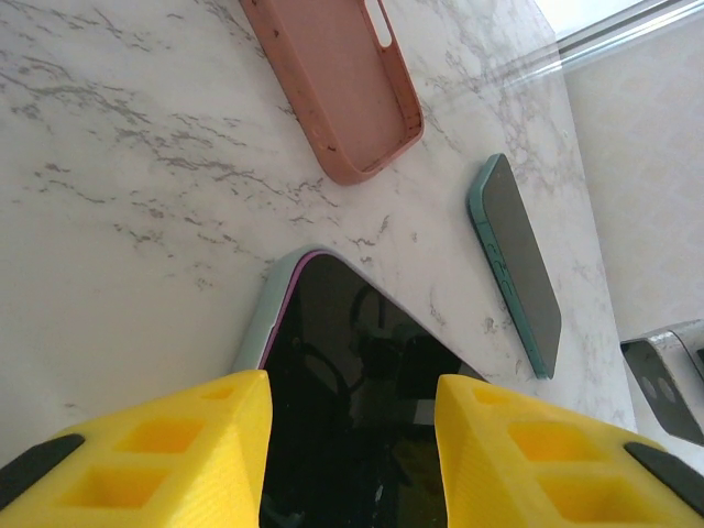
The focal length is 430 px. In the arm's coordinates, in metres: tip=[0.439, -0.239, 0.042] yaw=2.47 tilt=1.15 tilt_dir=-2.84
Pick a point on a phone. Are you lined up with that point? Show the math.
Phone: at (495, 202)
Spot straight below the gripper: (292, 397)
Gap right in the image: about 0.150 m
Gap up in the image: about 0.113 m
Image right, in the arm's axes = (cos(yaw), sin(yaw)) = (cos(2.47), sin(2.47)) = (-0.783, 0.622)
Image up, in the arm's axes = (-sin(yaw), cos(yaw)) = (-0.622, -0.783)
Move = gap right * image right + gap up * image up = 0.150 * (-0.783, 0.622) + 0.113 * (-0.622, -0.783) = (-0.188, 0.005) m
Target = tip + move = (0.439, -0.239) + (-0.188, 0.005) = (0.251, -0.234) m
Length of the move = sqrt((-0.188)^2 + 0.005^2) = 0.188 m
Lined up (within 0.02 m)? 0.188 >= 0.02, so no
